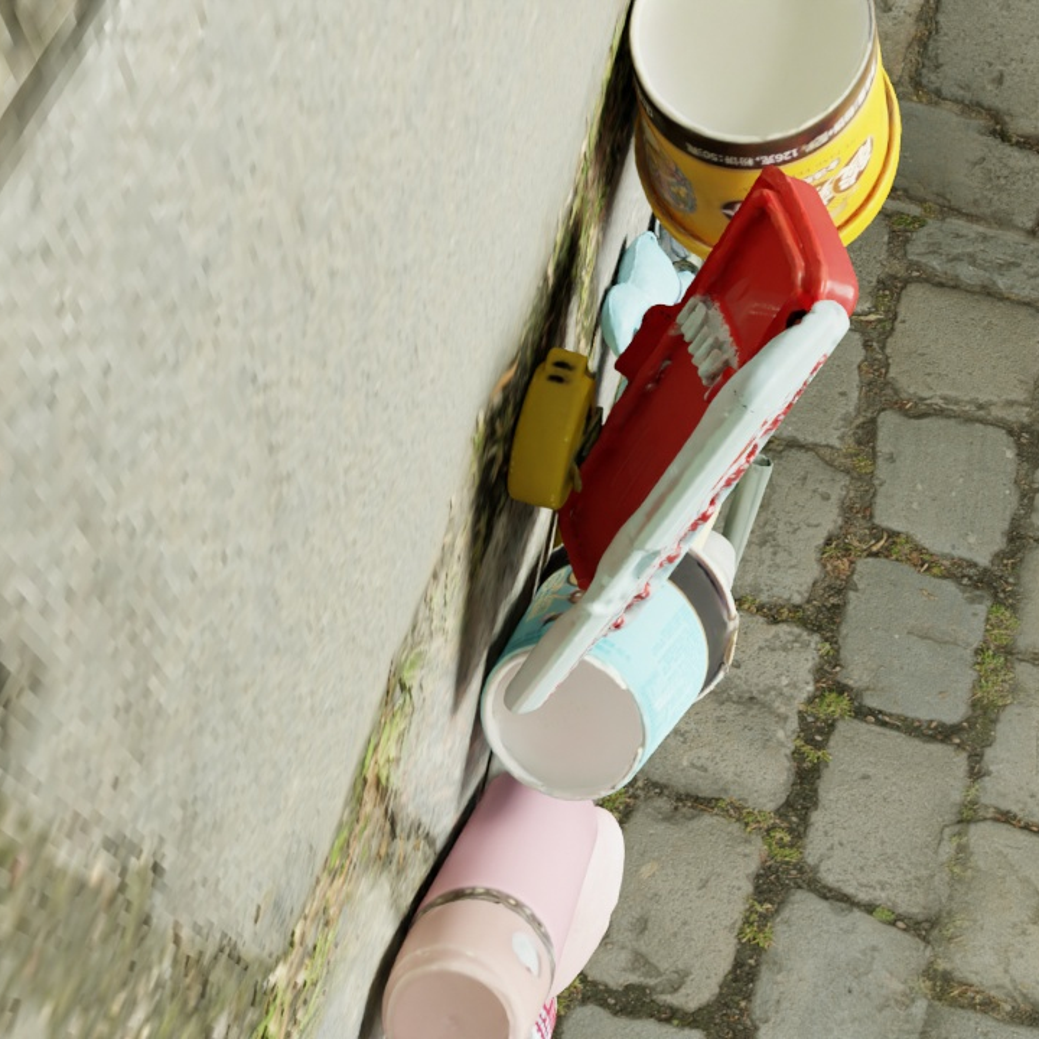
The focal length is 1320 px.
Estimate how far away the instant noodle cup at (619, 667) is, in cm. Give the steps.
Edges: (718, 532), (509, 774)
Physical span ≈ 15.3 cm
Span in the image = sqrt((718 - 509)^2 + (774 - 532)^2) = 320 px
Depth = focal length * physical span / span in the image = 1320 * 15.3 / 320 = 63.1 cm
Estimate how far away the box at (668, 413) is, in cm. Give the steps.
Edges: (834, 229), (505, 689)
Physical span ≈ 21.9 cm
Span in the image = sqrt((834 - 505)^2 + (689 - 229)^2) = 566 px
Depth = focal length * physical span / span in the image = 1320 * 21.9 / 566 = 51.1 cm
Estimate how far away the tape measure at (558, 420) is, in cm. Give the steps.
Edges: (581, 354), (531, 505)
Physical span ≈ 6.2 cm
Span in the image = sqrt((581 - 531)^2 + (505 - 354)^2) = 159 px
Depth = focal length * physical span / span in the image = 1320 * 6.2 / 159 = 51.5 cm
